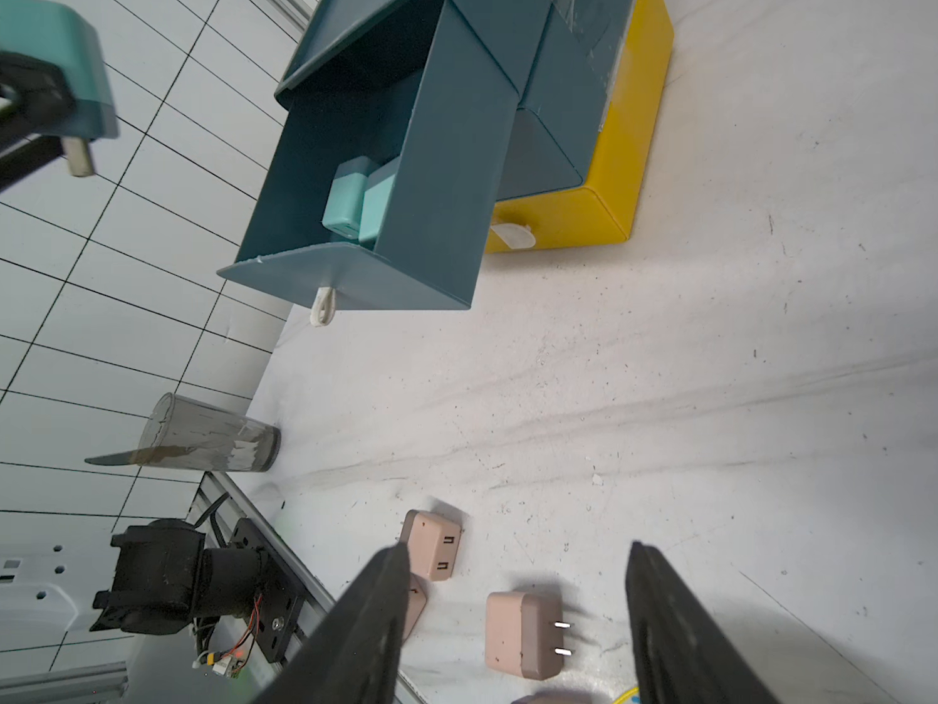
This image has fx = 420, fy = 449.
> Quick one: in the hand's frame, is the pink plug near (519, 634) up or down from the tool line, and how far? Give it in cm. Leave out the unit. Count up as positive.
-18.8
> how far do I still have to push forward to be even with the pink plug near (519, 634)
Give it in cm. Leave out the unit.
9.3
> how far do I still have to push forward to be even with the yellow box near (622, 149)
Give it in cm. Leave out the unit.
28.3
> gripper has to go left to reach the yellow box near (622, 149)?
No
